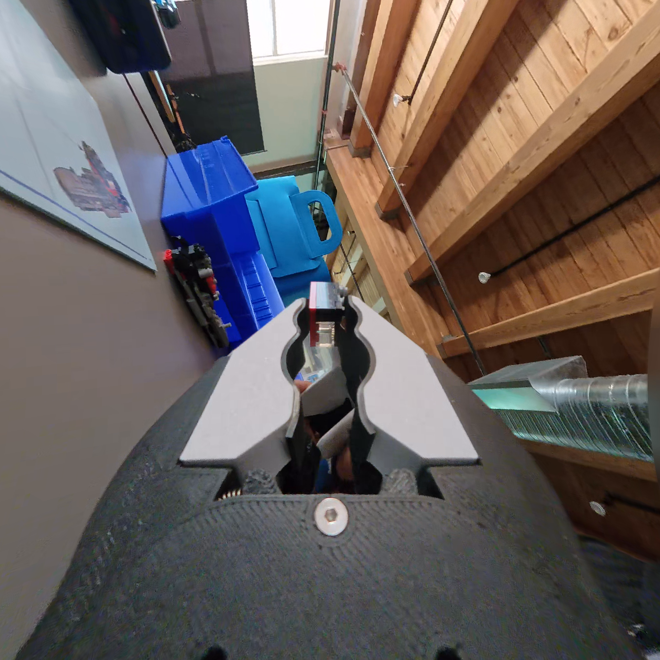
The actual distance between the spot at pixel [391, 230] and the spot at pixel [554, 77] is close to 2.54 m.
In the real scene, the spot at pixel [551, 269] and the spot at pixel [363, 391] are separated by 3.20 m, point to point.
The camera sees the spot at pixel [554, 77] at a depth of 2.06 m.
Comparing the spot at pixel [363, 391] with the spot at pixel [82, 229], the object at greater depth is the spot at pixel [82, 229].
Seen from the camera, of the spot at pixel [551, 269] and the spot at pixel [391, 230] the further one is the spot at pixel [391, 230].
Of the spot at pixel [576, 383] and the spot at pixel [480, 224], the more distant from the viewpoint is the spot at pixel [480, 224].
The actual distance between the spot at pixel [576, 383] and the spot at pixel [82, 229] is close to 2.39 m.
